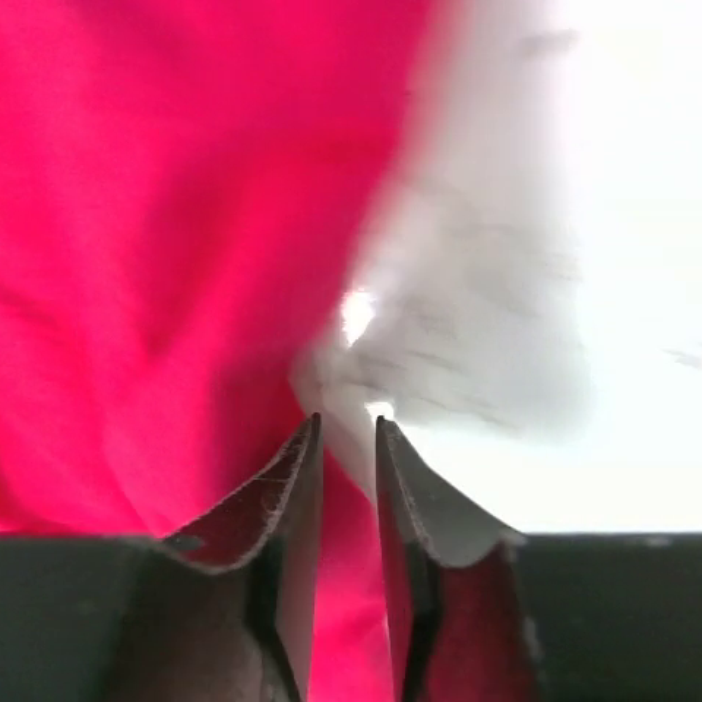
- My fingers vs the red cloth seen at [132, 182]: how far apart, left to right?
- left 5.0 cm
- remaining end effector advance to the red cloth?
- about 3.7 cm
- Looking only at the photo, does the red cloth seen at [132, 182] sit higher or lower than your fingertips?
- higher
